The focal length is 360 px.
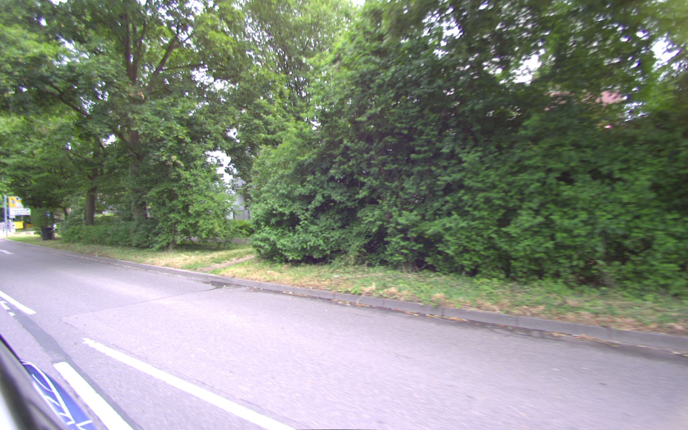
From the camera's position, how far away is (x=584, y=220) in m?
5.15

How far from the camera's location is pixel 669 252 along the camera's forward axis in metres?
4.75

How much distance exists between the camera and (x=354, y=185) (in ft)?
30.6

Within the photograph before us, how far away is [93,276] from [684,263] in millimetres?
12761

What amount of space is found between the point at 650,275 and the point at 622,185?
130cm

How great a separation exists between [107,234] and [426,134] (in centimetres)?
1593

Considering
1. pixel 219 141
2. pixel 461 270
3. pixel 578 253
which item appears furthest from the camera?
pixel 219 141

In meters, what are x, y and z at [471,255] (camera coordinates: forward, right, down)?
(6.32, 2.35, 0.71)

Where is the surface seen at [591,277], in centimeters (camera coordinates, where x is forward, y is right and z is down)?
(572, 404, 99)

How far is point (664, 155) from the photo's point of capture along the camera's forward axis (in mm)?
4790

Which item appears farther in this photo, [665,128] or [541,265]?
[541,265]

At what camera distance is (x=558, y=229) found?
5.66 m

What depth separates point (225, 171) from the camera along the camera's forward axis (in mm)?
14246

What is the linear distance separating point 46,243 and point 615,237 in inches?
1225

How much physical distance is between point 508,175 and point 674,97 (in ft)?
9.46

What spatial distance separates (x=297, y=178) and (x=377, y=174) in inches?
86.5

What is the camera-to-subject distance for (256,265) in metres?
9.84

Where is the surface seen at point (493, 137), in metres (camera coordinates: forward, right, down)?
(6.28, 2.72, -1.31)

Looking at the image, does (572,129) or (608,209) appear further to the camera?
(572,129)

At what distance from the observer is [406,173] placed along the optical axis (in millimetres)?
7181

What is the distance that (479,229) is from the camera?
6.31m

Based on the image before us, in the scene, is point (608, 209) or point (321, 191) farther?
point (321, 191)

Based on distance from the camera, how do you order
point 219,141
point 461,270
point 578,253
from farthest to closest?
point 219,141, point 461,270, point 578,253
